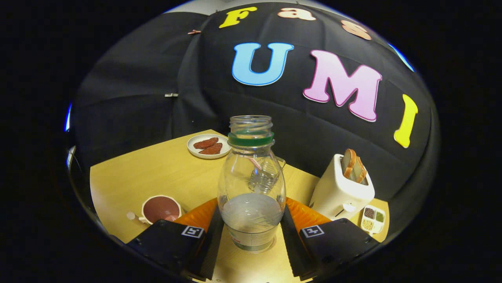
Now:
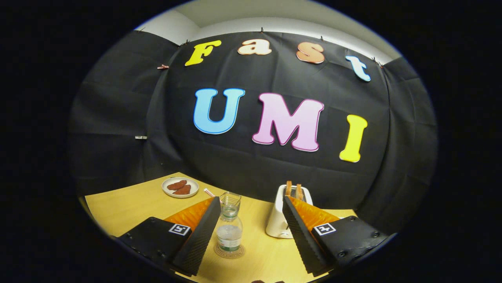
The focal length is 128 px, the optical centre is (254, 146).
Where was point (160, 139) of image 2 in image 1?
[192, 95]
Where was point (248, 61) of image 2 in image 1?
[292, 23]
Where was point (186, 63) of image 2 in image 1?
[220, 26]
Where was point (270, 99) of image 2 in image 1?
[324, 56]
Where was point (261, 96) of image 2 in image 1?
[313, 52]
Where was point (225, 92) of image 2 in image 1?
[270, 45]
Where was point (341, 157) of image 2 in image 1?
[395, 137]
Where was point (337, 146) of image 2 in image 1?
[392, 124]
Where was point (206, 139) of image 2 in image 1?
[246, 92]
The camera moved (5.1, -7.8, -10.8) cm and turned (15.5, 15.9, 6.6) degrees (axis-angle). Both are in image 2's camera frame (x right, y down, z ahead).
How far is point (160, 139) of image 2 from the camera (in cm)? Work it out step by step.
Match in image 1: (192, 95)
Lens distortion: too large to triangulate
Depth ~ 84.7 cm
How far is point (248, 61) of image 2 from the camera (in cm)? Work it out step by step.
Match in image 1: (292, 23)
Lens distortion: too large to triangulate
Depth ~ 64.4 cm
